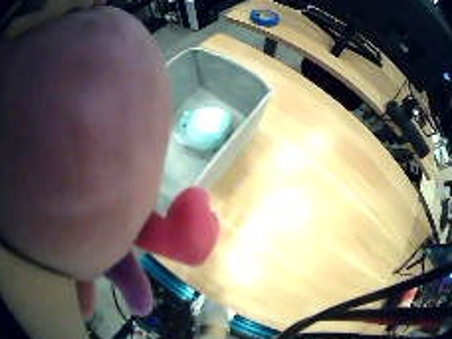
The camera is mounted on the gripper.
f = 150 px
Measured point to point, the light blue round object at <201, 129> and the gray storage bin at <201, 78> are 7 inches apart.
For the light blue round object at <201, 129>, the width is 4 inches.
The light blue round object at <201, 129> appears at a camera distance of 12 inches.
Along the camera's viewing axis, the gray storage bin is 15 inches out.
